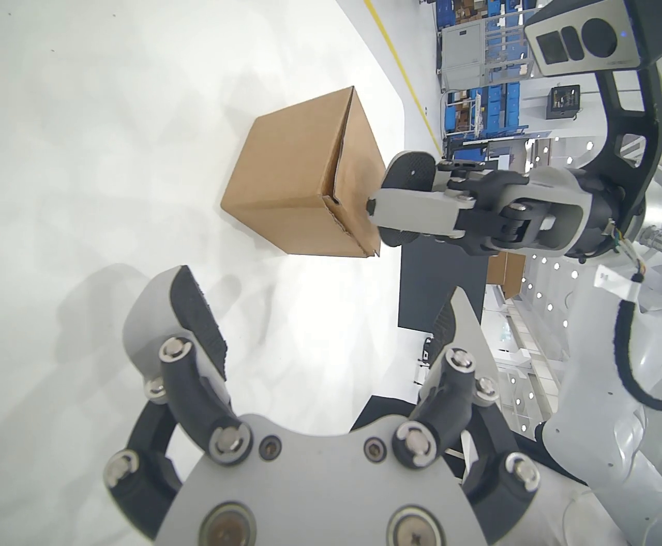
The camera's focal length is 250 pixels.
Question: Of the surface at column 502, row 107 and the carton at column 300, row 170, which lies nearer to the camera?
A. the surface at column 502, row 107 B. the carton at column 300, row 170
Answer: B.

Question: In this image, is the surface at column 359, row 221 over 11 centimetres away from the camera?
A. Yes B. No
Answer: A.

